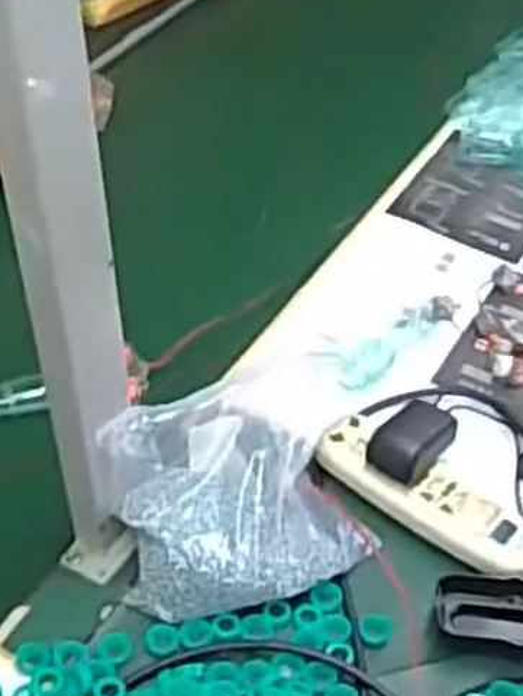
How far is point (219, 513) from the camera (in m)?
0.696
